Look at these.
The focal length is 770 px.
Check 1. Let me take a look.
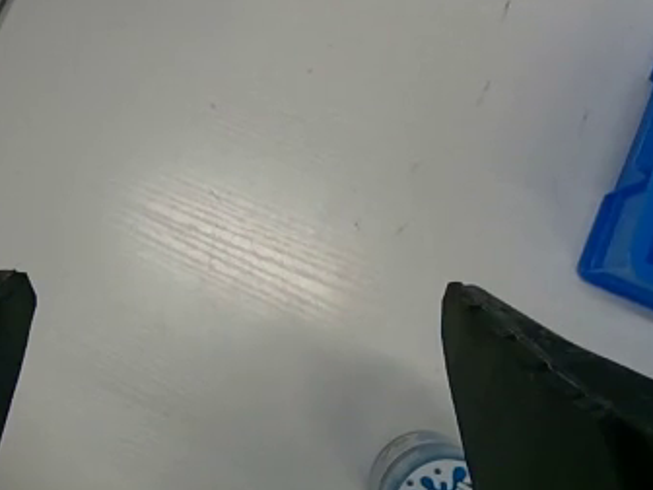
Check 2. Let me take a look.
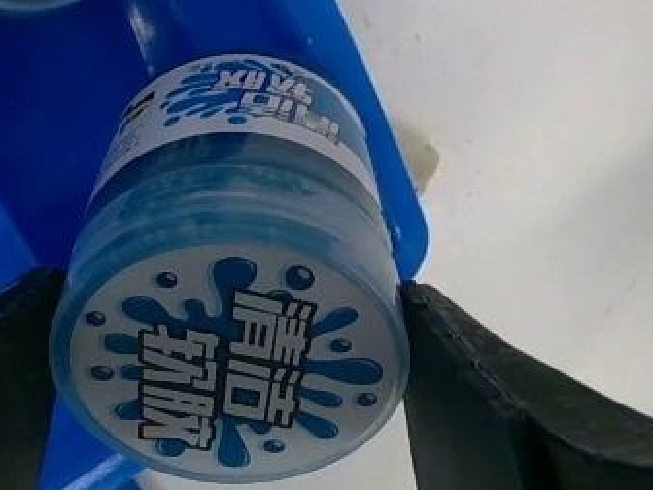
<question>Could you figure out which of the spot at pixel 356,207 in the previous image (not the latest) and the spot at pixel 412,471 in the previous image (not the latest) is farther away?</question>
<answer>The farther one is the spot at pixel 356,207 in the previous image (not the latest).</answer>
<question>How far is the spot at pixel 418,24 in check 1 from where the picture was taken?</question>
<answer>Its depth is about 489 millimeters.</answer>
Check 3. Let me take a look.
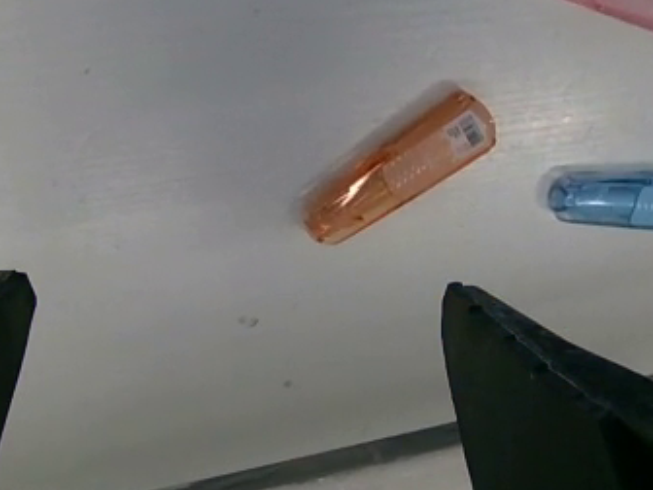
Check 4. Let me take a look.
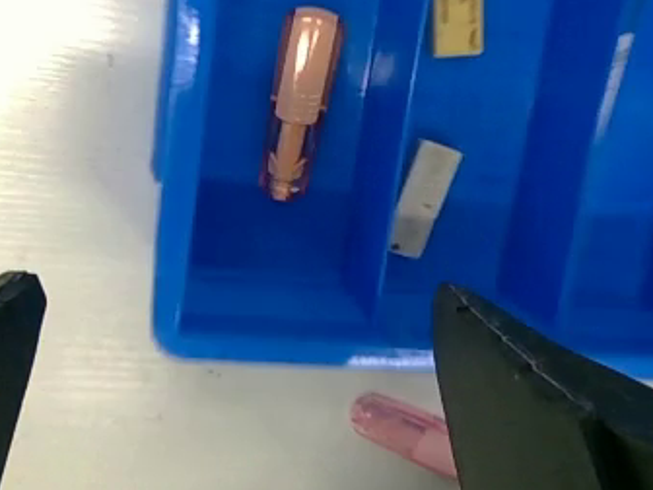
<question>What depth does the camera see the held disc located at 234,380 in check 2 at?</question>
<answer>134 millimeters.</answer>
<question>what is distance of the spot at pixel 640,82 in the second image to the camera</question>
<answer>Around 344 millimeters.</answer>
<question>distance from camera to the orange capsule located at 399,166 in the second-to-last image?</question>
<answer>Roughly 304 millimeters.</answer>
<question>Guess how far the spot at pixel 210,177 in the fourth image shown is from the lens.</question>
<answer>342 millimeters or so.</answer>
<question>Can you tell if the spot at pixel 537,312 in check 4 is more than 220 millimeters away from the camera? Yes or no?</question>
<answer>Yes</answer>
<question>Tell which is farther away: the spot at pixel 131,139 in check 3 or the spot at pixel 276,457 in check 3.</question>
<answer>My answer is the spot at pixel 276,457 in check 3.</answer>
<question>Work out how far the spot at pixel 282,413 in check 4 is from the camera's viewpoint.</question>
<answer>387 millimeters from the camera.</answer>
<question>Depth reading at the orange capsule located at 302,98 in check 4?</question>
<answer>It's about 323 millimeters away.</answer>
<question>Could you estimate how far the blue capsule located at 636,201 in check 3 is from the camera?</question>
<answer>Maybe 346 millimeters.</answer>
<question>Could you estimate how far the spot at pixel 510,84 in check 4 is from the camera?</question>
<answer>Depth: 361 millimeters.</answer>
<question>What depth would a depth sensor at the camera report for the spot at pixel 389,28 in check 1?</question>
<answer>Close to 488 millimeters.</answer>
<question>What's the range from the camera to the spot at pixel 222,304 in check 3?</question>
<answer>The spot at pixel 222,304 in check 3 sits about 322 millimeters away.</answer>
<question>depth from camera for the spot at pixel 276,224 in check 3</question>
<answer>Roughly 312 millimeters.</answer>
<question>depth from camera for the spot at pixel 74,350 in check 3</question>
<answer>Roughly 312 millimeters from the viewpoint.</answer>
